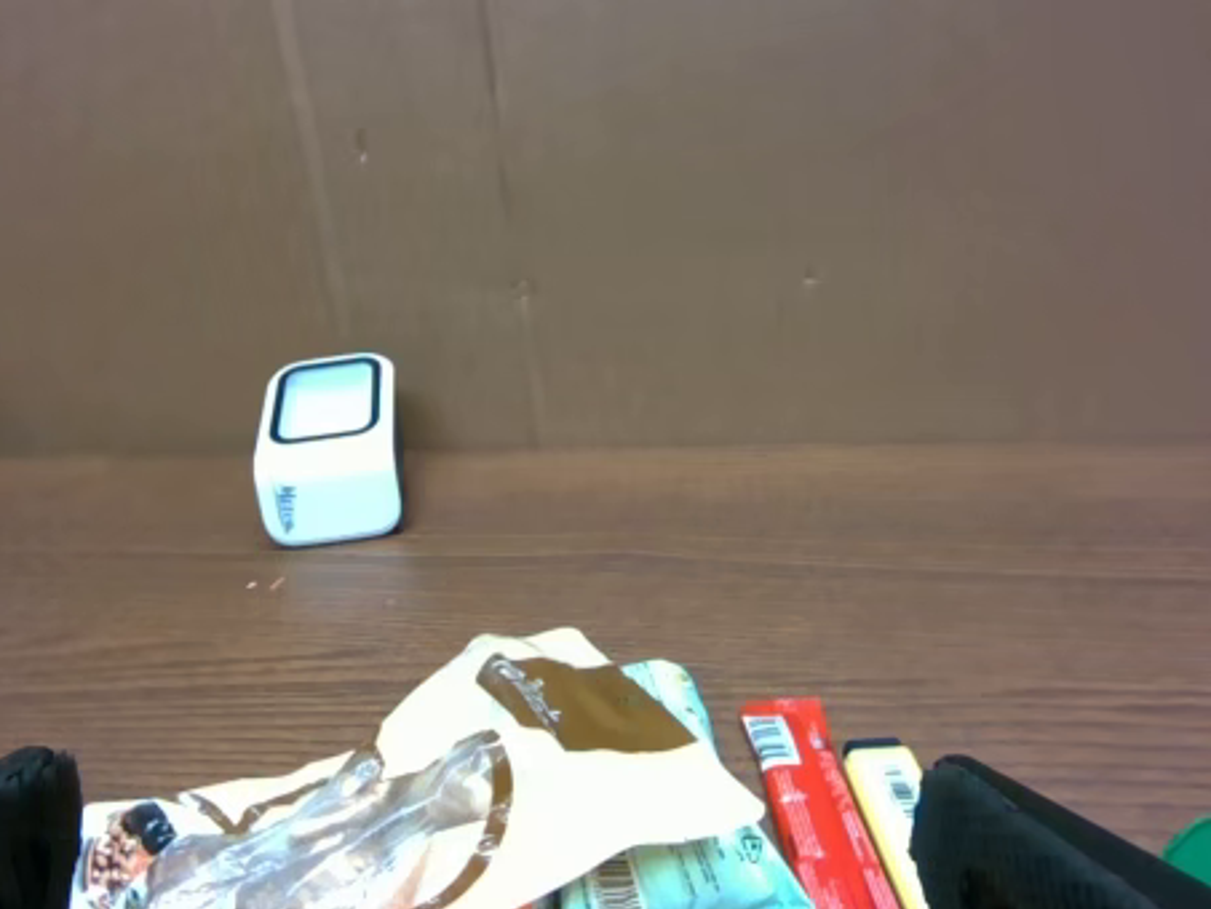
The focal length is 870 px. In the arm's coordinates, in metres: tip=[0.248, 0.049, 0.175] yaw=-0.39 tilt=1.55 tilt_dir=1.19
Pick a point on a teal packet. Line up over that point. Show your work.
Teal packet: pixel (677, 891)
Where the gripper would land: below the image
Gap right in the image: about 0.033 m
Gap up in the image: about 0.115 m
Image right, in the arm's axes = (cos(yaw), sin(yaw)) = (cos(-0.39), sin(-0.39)) = (0.925, -0.380)
Image up, in the arm's axes = (-sin(yaw), cos(yaw)) = (0.380, 0.925)
Move = gap right * image right + gap up * image up = 0.033 * (0.925, -0.380) + 0.115 * (0.380, 0.925) = (0.074, 0.094) m
Goal = tip + move = (0.248, 0.049) + (0.074, 0.094) = (0.322, 0.143) m
Length of the move = sqrt(0.074^2 + 0.094^2) = 0.120 m
Already lined up (within 0.02 m)? 0.120 >= 0.02, so no
